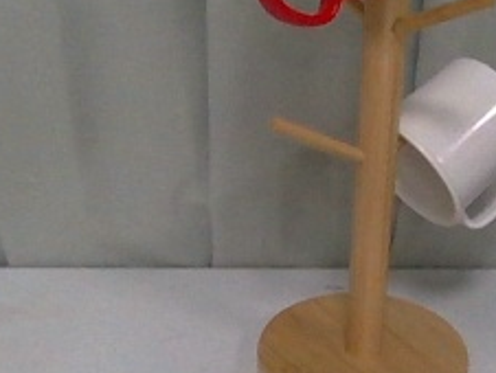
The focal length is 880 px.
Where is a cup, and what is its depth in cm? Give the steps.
Location: (464, 123)
Endpoints: (433, 222), (484, 63)
Size in pixels = √((484 - 433)² + (222 - 63)²) = 167 px
True size ≈ 9.0 cm
Depth = focal length × true size / size in pixels = 880 × 9.0 / 167 = 47.4 cm
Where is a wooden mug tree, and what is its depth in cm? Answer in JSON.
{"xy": [363, 360], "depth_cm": 50.7}
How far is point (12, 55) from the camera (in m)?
0.498
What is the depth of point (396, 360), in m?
0.510
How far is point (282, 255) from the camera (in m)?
0.609
